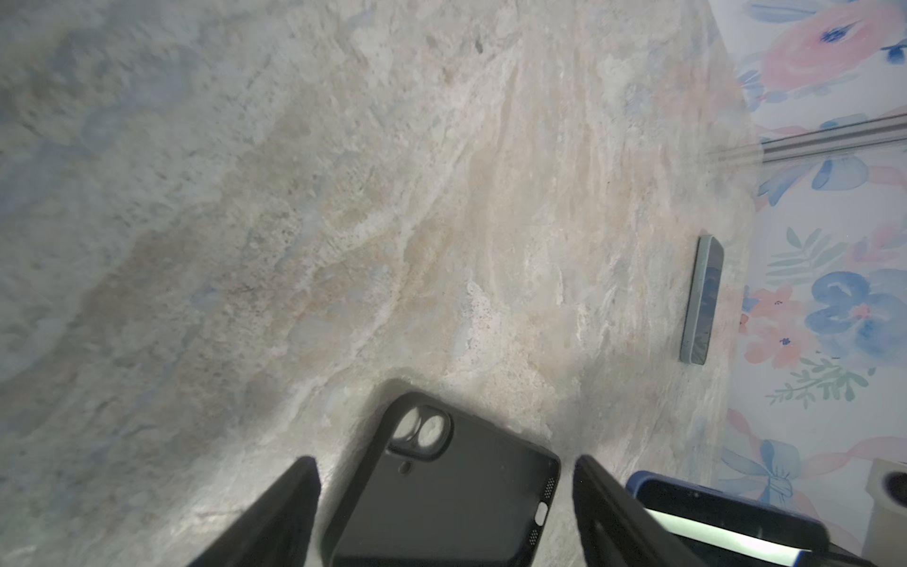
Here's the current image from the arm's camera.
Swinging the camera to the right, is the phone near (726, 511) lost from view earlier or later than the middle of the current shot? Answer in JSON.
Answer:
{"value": "later"}
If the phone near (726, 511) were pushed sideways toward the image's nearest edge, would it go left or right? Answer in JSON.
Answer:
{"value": "right"}
